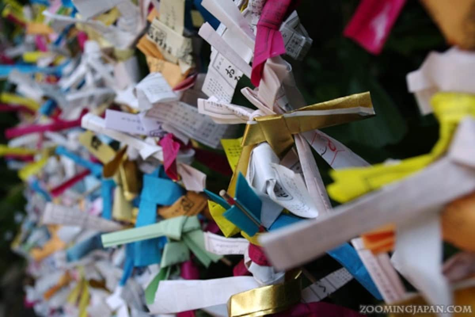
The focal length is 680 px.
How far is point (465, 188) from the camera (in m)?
0.35
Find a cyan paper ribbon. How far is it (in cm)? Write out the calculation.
Pixel: (80, 161)
Edges: (56, 147), (101, 172)
Apparent span = √((101 - 56)² + (172 - 147)²) = 51 px
Physical span ≈ 5.3 cm
Distance from the camera = focal length · physical span / apparent span = 680 · 5.3 / 51 = 70.7 cm
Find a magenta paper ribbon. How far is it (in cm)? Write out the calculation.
Pixel: (42, 128)
Edges: (4, 133), (80, 122)
Apparent span = √((80 - 4)² + (133 - 122)²) = 77 px
Physical span ≈ 7.6 cm
Distance from the camera = focal length · physical span / apparent span = 680 · 7.6 / 77 = 67.1 cm
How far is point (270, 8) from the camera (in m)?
0.43
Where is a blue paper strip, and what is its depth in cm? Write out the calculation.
Pixel: (354, 267)
Edges: (337, 247), (382, 298)
Apparent span = √((382 - 337)² + (298 - 247)²) = 68 px
Physical span ≈ 4.3 cm
Distance from the camera = focal length · physical span / apparent span = 680 · 4.3 / 68 = 43.0 cm
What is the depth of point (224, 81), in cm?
47.3
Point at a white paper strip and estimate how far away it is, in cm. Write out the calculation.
Pixel: (197, 293)
Edges: (147, 305), (256, 281)
Apparent span = √((256 - 147)² + (305 - 281)²) = 112 px
Physical span ≈ 7.8 cm
Distance from the camera = focal length · physical span / apparent span = 680 · 7.8 / 112 = 47.4 cm
